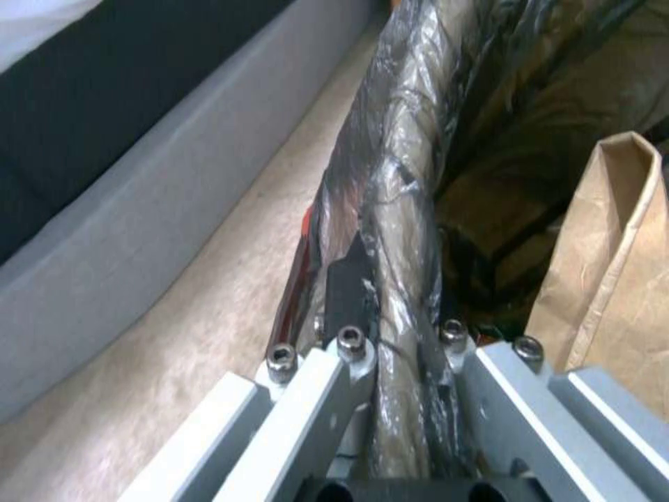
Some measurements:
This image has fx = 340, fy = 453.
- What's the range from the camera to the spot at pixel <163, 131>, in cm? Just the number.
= 52.2
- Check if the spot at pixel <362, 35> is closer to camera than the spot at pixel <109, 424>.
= no
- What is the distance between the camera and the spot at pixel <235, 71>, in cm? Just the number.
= 56.8
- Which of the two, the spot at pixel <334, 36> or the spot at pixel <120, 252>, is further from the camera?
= spot at pixel <334, 36>
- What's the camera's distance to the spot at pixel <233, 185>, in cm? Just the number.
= 68.2
